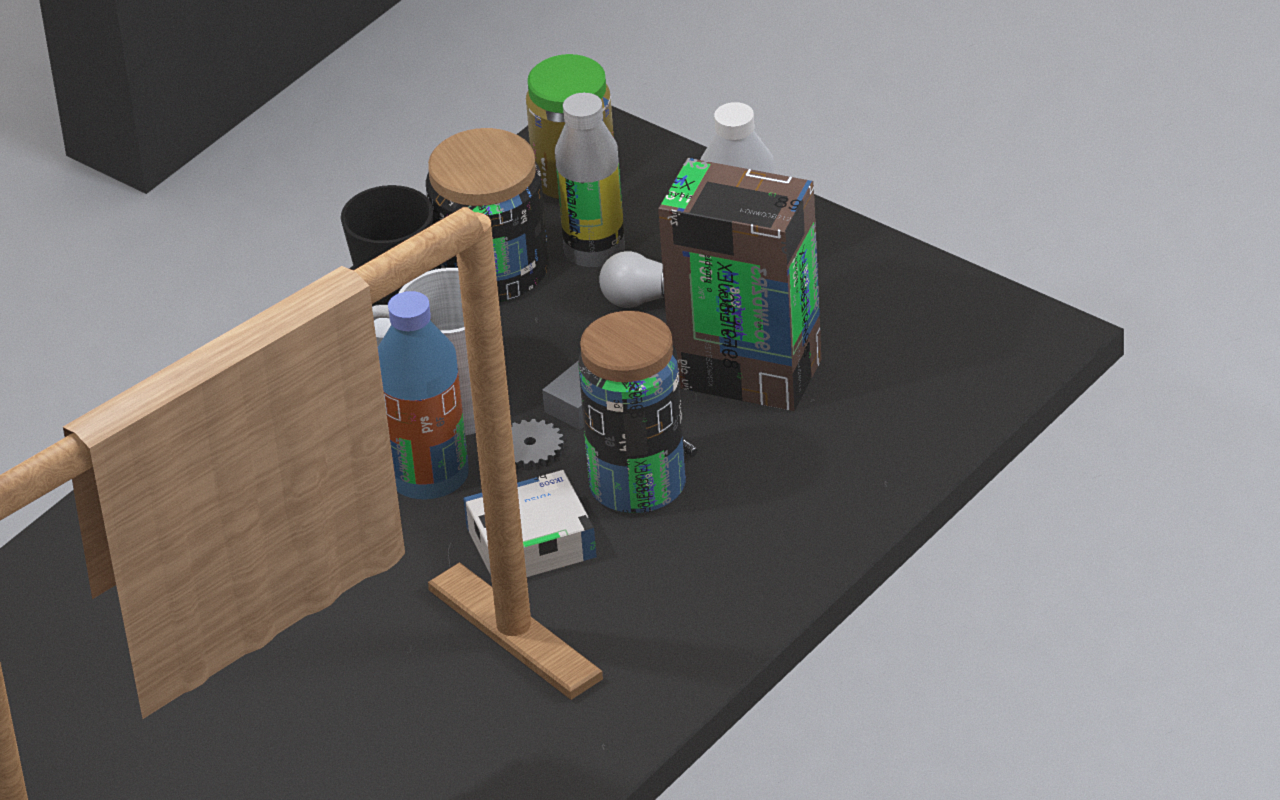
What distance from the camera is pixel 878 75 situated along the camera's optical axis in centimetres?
514.2

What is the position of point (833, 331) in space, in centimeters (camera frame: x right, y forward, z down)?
(14.9, 370.9, -5.3)

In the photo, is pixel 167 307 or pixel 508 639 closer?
pixel 508 639

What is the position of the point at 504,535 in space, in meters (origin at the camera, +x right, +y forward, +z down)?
(-0.095, 3.391, 0.095)

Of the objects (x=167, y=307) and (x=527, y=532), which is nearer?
(x=527, y=532)

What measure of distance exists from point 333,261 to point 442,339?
56.85 inches

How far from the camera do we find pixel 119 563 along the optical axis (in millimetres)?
3121

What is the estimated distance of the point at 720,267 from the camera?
357.2 centimetres

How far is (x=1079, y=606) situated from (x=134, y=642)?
60.28 inches

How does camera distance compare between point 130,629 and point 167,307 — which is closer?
point 130,629

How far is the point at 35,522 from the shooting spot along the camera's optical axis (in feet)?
11.799

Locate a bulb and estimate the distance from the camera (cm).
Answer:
(631, 279), 371.5 cm

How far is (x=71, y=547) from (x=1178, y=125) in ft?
5.961

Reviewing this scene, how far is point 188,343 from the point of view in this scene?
4.871 metres

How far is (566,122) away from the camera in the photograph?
3.714 meters

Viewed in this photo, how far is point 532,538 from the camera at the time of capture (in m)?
3.504

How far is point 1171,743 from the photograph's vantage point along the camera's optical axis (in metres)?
4.360

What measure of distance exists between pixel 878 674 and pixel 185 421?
146.2cm

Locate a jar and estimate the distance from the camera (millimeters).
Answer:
[631, 412], 3492 millimeters
